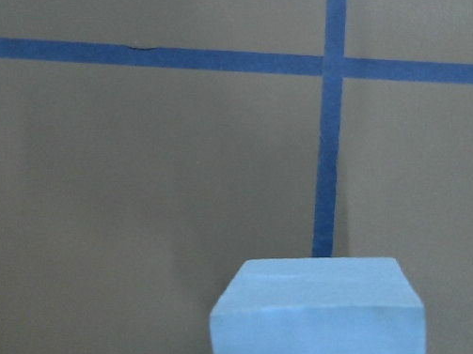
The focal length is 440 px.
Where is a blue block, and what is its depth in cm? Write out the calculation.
Location: (307, 305)
Edges: (214, 306), (422, 306)
Apparent span = 422 - 214 = 208 px
Real span ≈ 6.1 cm
Distance from the camera = focal length * real span / apparent span = 440 * 6.1 / 208 = 12.9 cm
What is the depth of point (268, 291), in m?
0.138
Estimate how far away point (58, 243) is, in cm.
21.1
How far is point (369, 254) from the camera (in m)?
0.210
